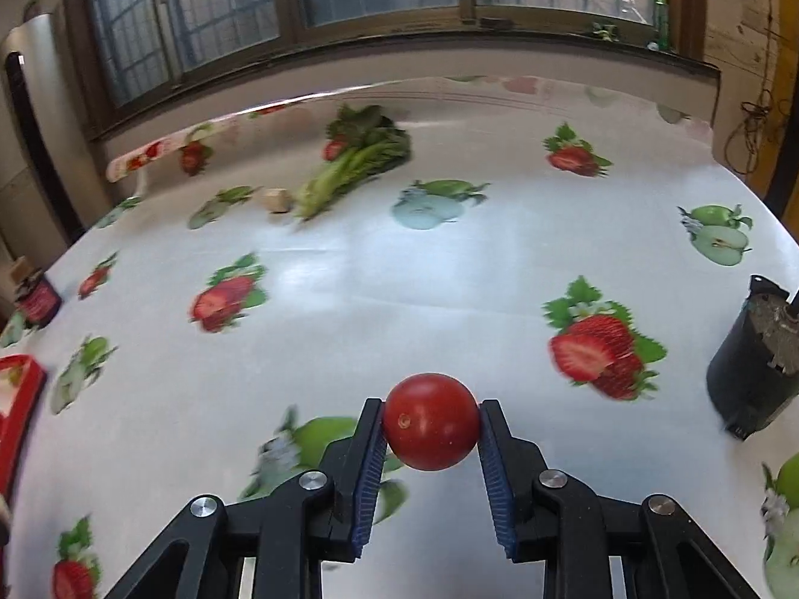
the red tomato located at (431,415) - width: 1 inch.
farther from viewpoint the beige chunk located at (277,200) vs the red tomato located at (431,415): The beige chunk.
